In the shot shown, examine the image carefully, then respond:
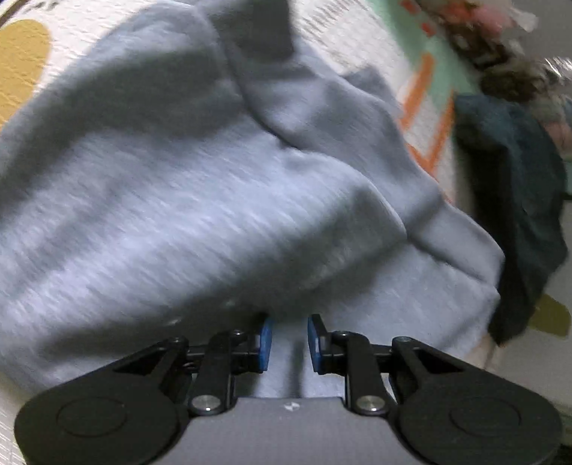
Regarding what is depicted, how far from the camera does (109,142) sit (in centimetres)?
11.2

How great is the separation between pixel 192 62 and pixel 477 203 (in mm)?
385

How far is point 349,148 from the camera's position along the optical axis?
16.4cm

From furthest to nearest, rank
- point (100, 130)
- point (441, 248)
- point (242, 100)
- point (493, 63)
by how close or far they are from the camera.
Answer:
point (493, 63)
point (441, 248)
point (242, 100)
point (100, 130)

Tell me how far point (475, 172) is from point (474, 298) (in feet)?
0.642

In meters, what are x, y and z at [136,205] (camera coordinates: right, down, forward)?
(-0.070, -0.013, 0.120)

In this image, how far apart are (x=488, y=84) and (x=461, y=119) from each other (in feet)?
0.675

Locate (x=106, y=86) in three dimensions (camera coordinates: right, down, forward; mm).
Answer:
(-84, -69, 99)

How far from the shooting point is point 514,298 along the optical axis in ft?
1.141

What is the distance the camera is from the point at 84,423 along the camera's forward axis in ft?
0.125

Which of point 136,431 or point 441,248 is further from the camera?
point 441,248

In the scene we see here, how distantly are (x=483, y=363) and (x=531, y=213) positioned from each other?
0.285m

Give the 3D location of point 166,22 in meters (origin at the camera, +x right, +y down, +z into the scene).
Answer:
(-0.061, -0.107, 0.104)

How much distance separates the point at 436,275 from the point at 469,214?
16.3 centimetres

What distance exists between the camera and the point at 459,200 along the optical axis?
0.298 metres

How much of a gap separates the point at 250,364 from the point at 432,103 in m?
0.330

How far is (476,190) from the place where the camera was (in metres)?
0.329

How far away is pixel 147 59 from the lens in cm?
10.3

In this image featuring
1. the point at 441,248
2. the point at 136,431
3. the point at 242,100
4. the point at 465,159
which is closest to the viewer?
the point at 136,431

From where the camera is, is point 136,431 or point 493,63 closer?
point 136,431

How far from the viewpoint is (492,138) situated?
266 mm

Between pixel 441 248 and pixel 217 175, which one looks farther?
pixel 441 248

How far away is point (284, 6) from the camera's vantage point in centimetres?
11.8
